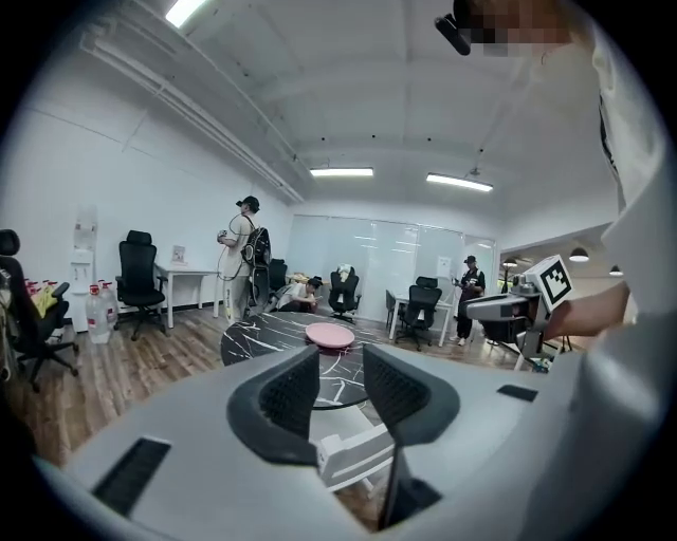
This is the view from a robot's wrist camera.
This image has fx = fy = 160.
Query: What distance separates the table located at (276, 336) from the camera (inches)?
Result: The table located at (276, 336) sits about 26.8 inches away.
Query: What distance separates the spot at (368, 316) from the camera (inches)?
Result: The spot at (368, 316) sits about 139.9 inches away.
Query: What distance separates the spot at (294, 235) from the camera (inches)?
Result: The spot at (294, 235) sits about 159.9 inches away.
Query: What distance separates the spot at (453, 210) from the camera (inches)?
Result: The spot at (453, 210) sits about 125.5 inches away.
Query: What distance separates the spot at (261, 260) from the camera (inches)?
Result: The spot at (261, 260) sits about 63.6 inches away.
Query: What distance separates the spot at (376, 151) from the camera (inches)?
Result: The spot at (376, 151) sits about 104.0 inches away.
